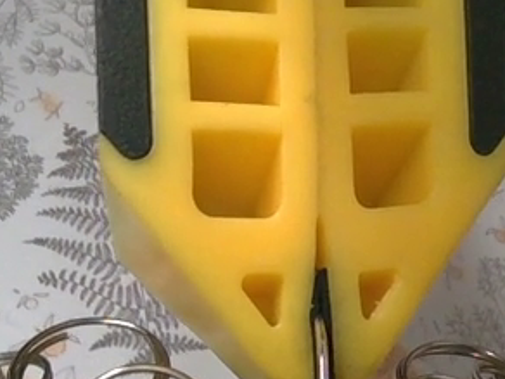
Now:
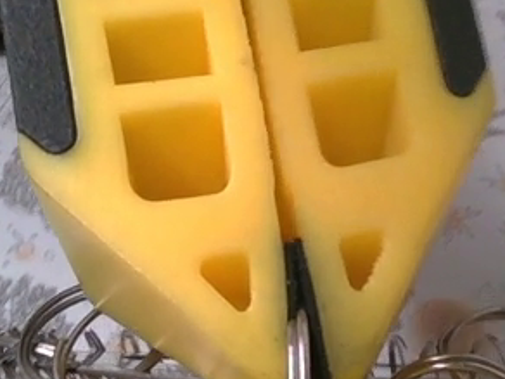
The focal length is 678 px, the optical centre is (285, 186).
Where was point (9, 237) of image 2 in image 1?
out of view
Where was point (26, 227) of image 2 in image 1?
out of view
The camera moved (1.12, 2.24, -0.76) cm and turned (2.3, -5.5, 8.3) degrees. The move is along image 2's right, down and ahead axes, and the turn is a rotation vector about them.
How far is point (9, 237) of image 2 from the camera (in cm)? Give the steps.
Match in image 1: out of view, so can't triangulate
Depth by eye ≈ 36.2 cm
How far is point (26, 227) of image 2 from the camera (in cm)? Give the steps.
Match in image 1: out of view, so can't triangulate
Depth by eye ≈ 36.8 cm
